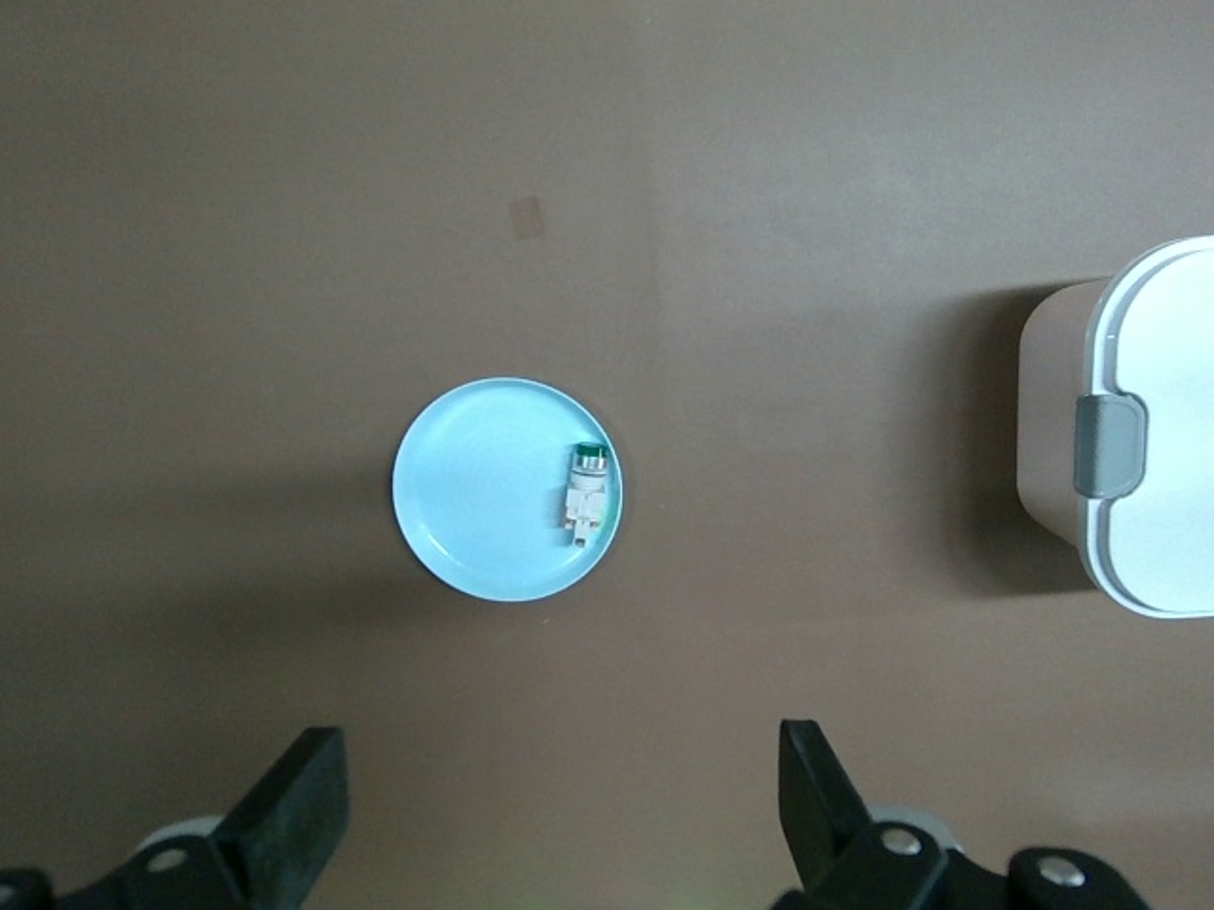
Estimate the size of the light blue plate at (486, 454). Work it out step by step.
True size: about 18.5 cm
Opposite edges: (393, 489), (621, 489)
Apparent size = 621 - 393 = 228 px
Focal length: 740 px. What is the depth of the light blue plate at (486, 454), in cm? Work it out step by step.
Distance = focal length * true size / apparent size = 740 * 18.5 / 228 = 60.0 cm
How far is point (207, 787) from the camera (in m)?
0.660
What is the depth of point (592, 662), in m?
0.637
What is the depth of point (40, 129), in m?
0.556
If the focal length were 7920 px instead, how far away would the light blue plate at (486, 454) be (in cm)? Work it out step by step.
Distance = focal length * true size / apparent size = 7920 * 18.5 / 228 = 642.6 cm
